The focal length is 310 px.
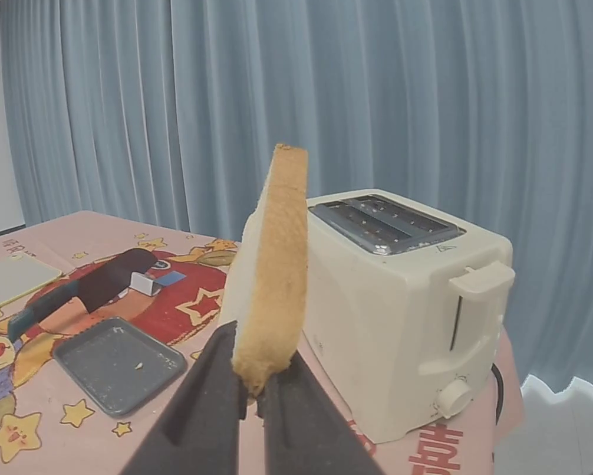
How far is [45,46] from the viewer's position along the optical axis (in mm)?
1573

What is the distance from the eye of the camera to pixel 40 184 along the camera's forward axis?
224.5cm

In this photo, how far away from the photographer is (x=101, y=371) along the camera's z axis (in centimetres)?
30.4

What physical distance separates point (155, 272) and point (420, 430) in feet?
1.571

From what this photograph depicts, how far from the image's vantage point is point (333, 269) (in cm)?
27.2

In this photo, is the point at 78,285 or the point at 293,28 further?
the point at 293,28

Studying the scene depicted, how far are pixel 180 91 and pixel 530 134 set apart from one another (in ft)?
4.250

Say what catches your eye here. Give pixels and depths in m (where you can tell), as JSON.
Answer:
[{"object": "toaster", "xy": [397, 307], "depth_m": 0.201}, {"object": "bread", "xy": [277, 268]}]

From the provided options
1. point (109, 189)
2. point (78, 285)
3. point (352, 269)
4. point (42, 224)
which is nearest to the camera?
point (352, 269)

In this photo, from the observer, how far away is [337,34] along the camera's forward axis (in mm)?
860

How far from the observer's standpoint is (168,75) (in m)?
1.141

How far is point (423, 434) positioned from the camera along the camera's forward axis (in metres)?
0.247

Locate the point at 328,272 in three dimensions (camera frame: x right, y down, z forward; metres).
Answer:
(0.029, 0.032, 0.282)

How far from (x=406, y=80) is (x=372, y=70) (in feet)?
0.394

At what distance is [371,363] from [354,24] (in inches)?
37.70

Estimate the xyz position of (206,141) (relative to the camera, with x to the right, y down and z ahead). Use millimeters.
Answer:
(-386, -406, 1228)

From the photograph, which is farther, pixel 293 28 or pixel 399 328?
pixel 293 28

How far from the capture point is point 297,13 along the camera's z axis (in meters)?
0.850
